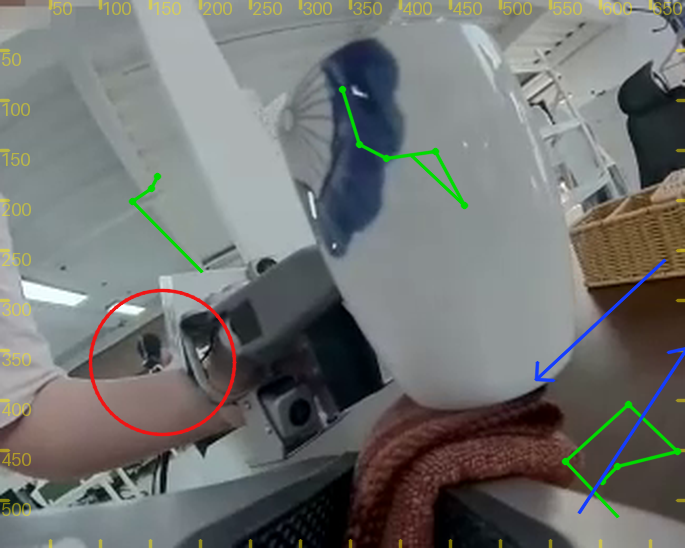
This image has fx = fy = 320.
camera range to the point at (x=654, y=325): 22 centimeters
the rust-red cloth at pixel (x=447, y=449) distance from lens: 7 centimeters
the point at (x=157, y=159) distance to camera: 250 centimeters
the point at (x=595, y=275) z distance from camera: 36 centimeters
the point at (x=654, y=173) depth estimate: 94 centimeters
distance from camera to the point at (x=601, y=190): 167 centimeters
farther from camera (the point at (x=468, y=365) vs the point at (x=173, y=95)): the point at (x=173, y=95)
